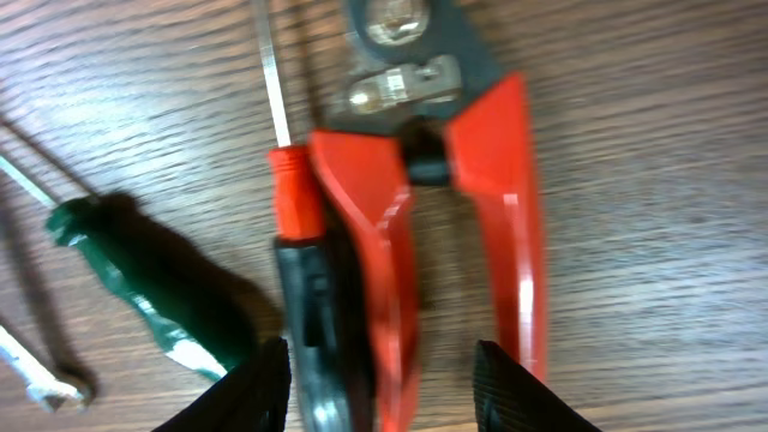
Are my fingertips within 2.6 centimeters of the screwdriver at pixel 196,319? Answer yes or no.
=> No
